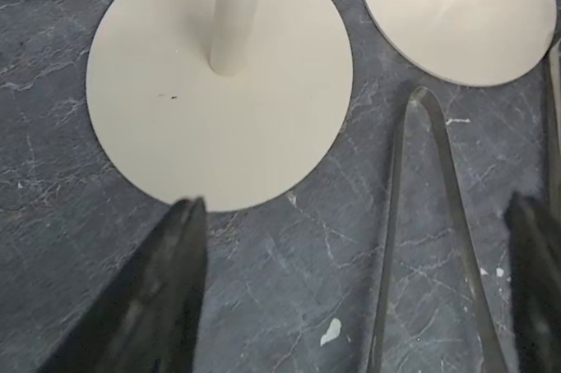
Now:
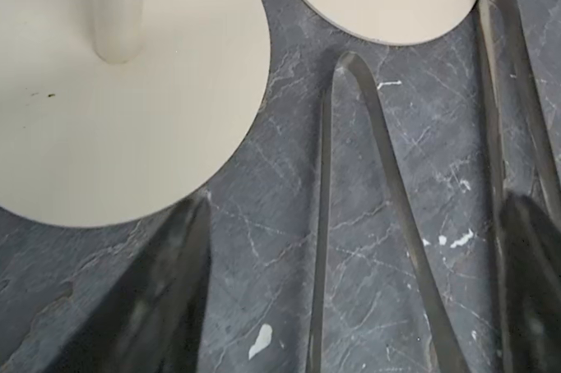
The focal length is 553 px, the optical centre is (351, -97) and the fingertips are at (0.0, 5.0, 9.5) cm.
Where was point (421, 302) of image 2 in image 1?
[475, 325]
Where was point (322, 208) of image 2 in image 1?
[390, 225]
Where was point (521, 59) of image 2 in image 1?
out of view
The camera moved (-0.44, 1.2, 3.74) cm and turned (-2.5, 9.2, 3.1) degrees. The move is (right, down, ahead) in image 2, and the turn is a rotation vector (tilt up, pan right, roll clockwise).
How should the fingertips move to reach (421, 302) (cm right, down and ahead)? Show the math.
Same point in image 1: (475, 325)
Lens distortion: small, but non-square pixels can throw off triangulation
Depth by eye: about 23.9 cm
Right of the camera: about 3.0 cm
Down from the camera: about 16.2 cm
From the fingertips = (right, down, depth) - fingertips = (3.0, 16.2, 23.9) - (0.0, 5.0, 9.5) = (3.0, 11.2, 14.4) cm
If I closed now, would that point be between the fingertips? no
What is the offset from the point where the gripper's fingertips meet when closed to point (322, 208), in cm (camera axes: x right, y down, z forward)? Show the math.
Same point in image 1: (390, 225)
Lens distortion: small, but non-square pixels can throw off triangulation
Depth by eye: about 23.8 cm
Right of the camera: about -1.3 cm
Down from the camera: about 12.3 cm
From the fingertips = (right, down, depth) - fingertips = (-1.3, 12.3, 23.8) - (0.0, 5.0, 9.5) = (-1.3, 7.3, 14.3) cm
If I closed now, would that point be between the fingertips? no
